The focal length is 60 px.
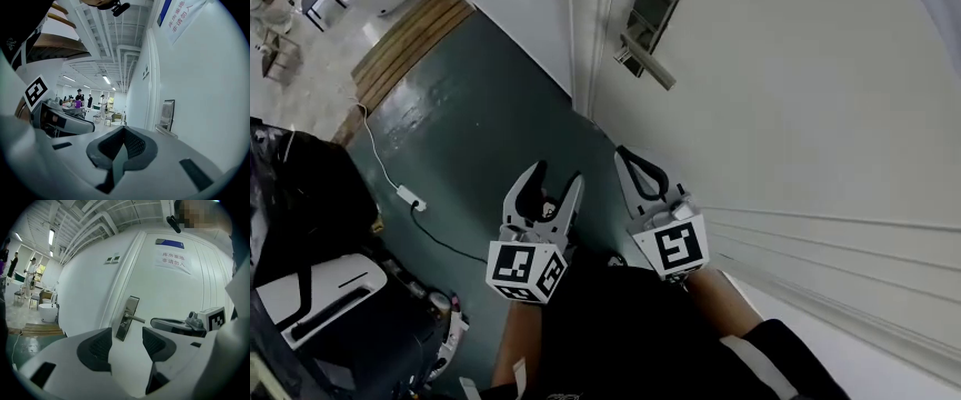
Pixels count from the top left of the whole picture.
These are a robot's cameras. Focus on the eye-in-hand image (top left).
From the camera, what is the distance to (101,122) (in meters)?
3.068

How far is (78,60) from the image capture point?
1546 millimetres

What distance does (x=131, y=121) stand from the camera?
3.968 feet

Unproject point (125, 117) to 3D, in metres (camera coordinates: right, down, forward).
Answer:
(0.049, 1.107, 3.207)

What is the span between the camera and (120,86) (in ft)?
12.552

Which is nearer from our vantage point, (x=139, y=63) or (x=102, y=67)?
(x=139, y=63)

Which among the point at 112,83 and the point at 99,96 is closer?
the point at 112,83

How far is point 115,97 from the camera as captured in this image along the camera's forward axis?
4.355m

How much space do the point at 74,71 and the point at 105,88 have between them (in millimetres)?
2377

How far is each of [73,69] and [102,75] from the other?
1654 millimetres

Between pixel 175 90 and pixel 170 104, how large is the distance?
6.4cm

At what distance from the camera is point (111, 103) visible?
432.1 cm

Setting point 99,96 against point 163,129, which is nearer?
point 163,129

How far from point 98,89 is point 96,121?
2347mm

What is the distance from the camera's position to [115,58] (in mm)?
1654

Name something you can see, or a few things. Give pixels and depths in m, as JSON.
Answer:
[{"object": "lock plate", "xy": [168, 113], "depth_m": 0.219}]

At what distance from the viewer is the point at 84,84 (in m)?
4.075

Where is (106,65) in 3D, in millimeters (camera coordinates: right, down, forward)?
(-747, -1335, 2238)
